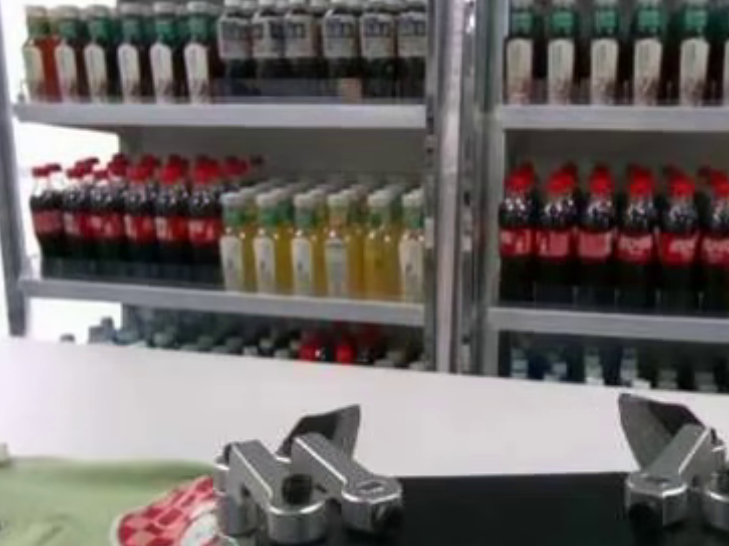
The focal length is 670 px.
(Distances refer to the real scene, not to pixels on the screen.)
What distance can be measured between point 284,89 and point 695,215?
0.796m

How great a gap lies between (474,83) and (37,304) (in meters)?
1.838

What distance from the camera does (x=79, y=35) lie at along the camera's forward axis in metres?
1.437

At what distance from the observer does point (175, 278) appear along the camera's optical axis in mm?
1418

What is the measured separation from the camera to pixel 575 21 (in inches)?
43.74

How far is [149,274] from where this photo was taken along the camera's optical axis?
1433mm

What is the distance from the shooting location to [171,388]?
27.21 inches

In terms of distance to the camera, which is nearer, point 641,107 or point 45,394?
point 45,394

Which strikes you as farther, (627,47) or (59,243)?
(59,243)

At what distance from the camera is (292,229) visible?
134.5 centimetres

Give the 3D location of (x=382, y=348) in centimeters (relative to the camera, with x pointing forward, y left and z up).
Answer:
(141.7, -4.3, -15.8)

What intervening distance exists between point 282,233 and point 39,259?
1.845 ft

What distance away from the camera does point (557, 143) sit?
139.1cm

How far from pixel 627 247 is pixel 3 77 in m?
2.011

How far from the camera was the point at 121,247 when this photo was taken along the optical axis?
1451 millimetres

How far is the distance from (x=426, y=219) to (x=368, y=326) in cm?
42.8

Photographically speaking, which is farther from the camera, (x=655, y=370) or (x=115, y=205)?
(x=115, y=205)

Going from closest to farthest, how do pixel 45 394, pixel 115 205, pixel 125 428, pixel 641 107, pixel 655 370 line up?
pixel 125 428 < pixel 45 394 < pixel 641 107 < pixel 655 370 < pixel 115 205

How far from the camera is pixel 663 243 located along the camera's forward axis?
1.080 metres

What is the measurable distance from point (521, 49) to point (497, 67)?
0.051 m

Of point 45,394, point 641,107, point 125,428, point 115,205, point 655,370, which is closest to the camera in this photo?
point 125,428

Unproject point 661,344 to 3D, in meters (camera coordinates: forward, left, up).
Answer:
(1.291, -0.610, -0.147)

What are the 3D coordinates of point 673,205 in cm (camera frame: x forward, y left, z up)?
(107.0, -52.7, 11.6)
